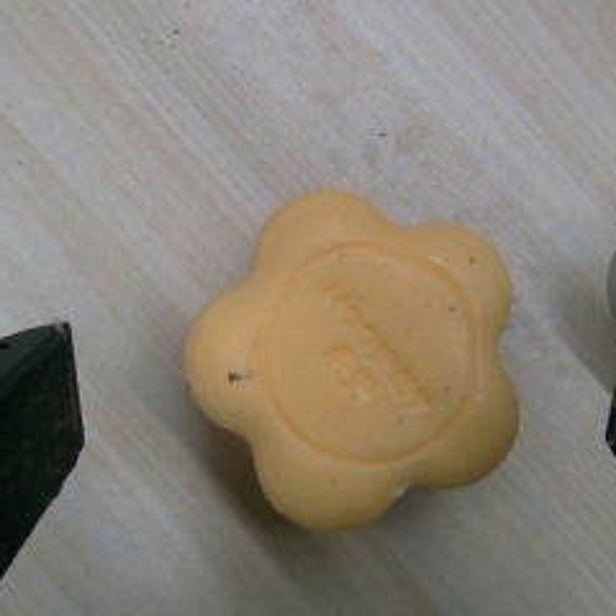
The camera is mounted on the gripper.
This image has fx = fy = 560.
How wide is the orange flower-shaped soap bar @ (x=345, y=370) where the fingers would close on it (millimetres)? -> ~60 mm.
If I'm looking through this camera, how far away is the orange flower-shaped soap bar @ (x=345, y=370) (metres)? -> ~0.098 m.
